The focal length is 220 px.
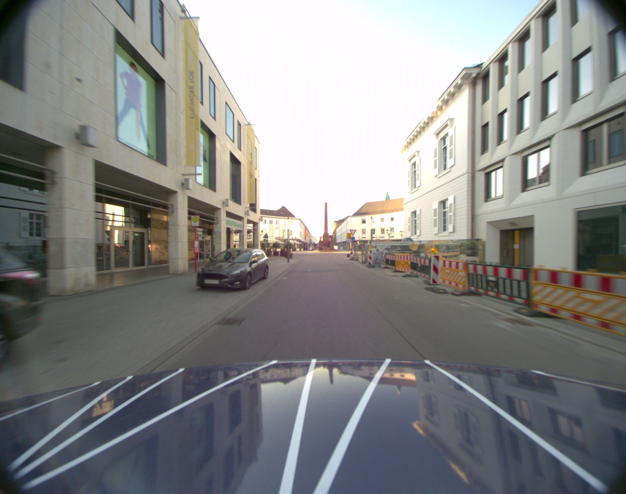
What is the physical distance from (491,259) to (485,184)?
486 cm

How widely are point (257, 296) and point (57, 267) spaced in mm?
5556

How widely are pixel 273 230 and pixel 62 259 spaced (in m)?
70.4

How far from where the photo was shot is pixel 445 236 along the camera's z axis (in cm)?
1762

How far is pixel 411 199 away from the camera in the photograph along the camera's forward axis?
24.0 meters

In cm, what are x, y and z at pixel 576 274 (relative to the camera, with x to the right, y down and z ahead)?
(1078, 104, 904)

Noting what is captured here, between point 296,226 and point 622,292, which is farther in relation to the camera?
point 296,226

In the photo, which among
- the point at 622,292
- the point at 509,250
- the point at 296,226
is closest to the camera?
the point at 622,292

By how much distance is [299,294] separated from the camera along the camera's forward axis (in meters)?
7.94

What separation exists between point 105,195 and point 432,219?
22880 mm

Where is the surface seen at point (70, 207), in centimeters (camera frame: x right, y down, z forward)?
(-712, -124, 642)

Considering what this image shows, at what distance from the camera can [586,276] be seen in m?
8.74

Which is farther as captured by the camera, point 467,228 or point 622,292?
point 467,228

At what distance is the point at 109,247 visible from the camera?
35.9ft

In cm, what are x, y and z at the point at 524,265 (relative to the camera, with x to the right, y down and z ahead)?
(1227, 95, 1283)

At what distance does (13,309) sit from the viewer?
274cm

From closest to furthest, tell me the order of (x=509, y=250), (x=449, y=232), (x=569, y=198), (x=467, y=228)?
1. (x=569, y=198)
2. (x=509, y=250)
3. (x=467, y=228)
4. (x=449, y=232)

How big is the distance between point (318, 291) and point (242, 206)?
49.0ft

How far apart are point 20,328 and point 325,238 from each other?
161 ft

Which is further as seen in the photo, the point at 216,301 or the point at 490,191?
the point at 490,191

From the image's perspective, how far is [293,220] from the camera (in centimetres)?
7552

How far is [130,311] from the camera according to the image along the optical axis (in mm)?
5574

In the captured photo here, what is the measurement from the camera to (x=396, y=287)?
9.06m
